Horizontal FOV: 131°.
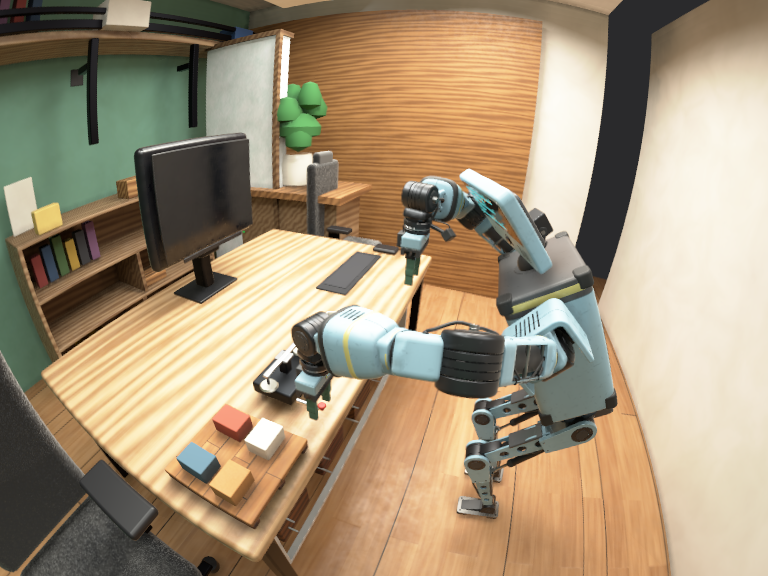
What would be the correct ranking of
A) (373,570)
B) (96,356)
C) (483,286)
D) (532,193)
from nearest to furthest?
(96,356) < (373,570) < (532,193) < (483,286)

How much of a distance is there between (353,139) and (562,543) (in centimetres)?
327.0

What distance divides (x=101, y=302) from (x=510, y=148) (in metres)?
3.416

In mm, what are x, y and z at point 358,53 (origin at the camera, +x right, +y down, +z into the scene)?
(-226, -2074, 2465)

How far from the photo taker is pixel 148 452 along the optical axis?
646 mm

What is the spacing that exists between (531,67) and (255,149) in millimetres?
2295

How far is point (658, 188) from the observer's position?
76.31 inches

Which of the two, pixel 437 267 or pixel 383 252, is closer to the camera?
pixel 383 252

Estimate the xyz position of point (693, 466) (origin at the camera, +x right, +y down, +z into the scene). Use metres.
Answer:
(1.546, 0.892, 0.991)

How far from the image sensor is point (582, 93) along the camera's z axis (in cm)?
213.1

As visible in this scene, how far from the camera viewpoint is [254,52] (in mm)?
1973

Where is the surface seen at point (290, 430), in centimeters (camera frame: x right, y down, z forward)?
(-24.4, 37.1, 79.8)

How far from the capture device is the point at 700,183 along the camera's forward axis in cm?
135.8

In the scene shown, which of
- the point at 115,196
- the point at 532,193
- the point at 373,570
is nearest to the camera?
the point at 373,570

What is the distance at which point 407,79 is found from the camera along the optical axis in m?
2.462

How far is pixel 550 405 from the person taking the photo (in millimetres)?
844

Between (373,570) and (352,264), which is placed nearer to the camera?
(373,570)

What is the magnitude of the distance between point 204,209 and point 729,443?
2491 mm

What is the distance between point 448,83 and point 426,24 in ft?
1.894

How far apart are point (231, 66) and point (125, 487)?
9.127 ft

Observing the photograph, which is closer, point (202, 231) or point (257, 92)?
point (202, 231)

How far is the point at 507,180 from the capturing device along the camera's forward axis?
2.586 meters

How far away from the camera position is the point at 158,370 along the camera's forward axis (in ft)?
2.999
